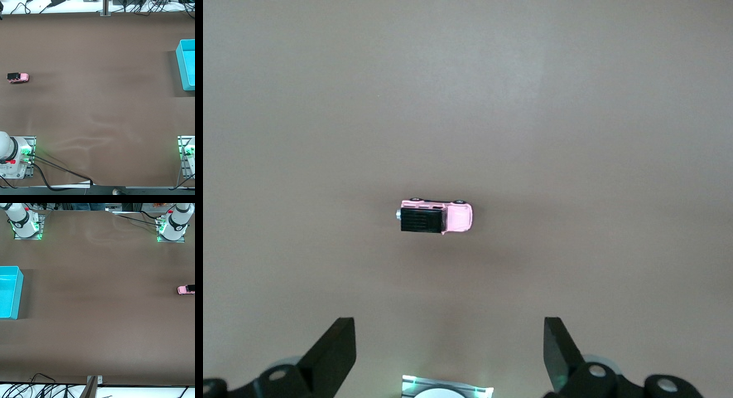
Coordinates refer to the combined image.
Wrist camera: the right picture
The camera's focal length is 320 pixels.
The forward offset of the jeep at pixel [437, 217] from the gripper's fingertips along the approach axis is 38 cm.
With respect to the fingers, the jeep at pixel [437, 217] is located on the left.
